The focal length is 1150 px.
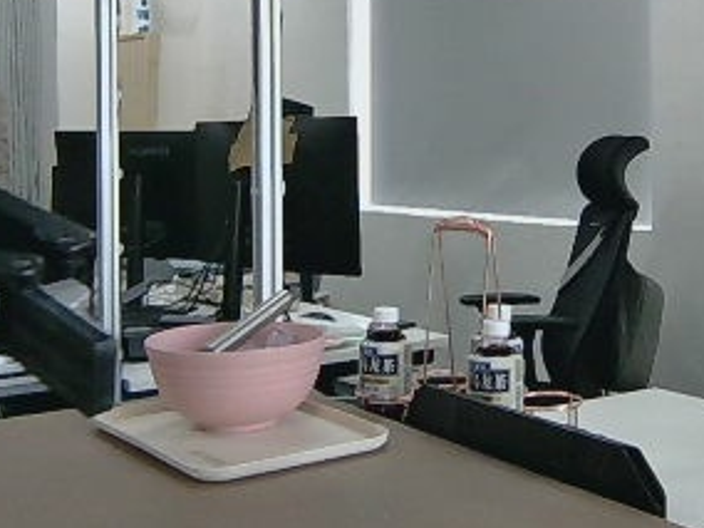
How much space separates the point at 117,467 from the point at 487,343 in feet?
1.32

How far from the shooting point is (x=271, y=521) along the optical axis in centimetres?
99.0

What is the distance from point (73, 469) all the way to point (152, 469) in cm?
7.7

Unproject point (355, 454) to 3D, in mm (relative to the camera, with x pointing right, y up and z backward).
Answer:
(5, -190, -1176)

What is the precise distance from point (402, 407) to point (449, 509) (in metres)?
0.37

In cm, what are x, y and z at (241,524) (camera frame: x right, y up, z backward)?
(-8.9, -21.3, -98.6)

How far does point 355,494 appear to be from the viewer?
1.05 meters

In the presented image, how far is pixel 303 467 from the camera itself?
1.14 meters

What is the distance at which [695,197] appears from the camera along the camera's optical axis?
10.823 ft

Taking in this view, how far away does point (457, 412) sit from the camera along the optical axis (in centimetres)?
121.2

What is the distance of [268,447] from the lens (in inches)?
47.64

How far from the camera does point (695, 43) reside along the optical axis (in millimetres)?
3246

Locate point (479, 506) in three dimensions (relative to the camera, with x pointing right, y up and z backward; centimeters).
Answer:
(11.1, -20.8, -100.2)

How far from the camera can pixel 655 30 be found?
3372mm

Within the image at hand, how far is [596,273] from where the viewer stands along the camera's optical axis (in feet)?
9.71
